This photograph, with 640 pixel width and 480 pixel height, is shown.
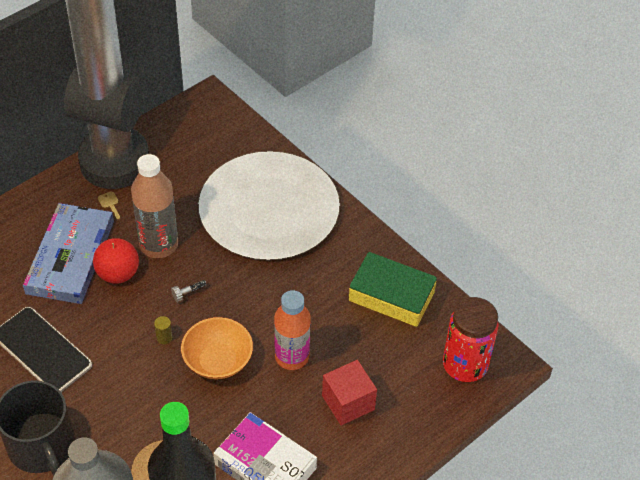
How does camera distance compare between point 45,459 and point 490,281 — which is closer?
point 45,459

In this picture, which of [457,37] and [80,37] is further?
[457,37]

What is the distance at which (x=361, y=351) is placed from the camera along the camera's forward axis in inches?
67.19

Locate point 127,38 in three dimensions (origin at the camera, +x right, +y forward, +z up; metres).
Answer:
(-0.317, 2.010, 0.332)

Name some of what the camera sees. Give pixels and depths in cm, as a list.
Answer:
- mug (32, 421): 162.1 cm
- bottle (154, 209): 171.2 cm

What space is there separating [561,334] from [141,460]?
48.51 inches

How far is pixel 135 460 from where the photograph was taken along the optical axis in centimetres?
158.9

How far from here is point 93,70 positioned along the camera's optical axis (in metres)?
1.713

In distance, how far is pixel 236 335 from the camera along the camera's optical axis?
5.569 ft

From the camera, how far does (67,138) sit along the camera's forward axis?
2062 millimetres

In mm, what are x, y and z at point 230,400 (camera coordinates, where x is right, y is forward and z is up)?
(-121, 1653, -217)

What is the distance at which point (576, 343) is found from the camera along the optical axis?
2.556 m

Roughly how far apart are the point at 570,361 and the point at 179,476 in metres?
1.360

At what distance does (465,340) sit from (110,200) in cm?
60.5

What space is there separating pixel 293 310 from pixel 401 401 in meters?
0.205

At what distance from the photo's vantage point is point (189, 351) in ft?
5.510

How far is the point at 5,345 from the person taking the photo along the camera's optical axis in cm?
168.9

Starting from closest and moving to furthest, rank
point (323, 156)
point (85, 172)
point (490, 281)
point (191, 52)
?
point (85, 172) → point (490, 281) → point (323, 156) → point (191, 52)
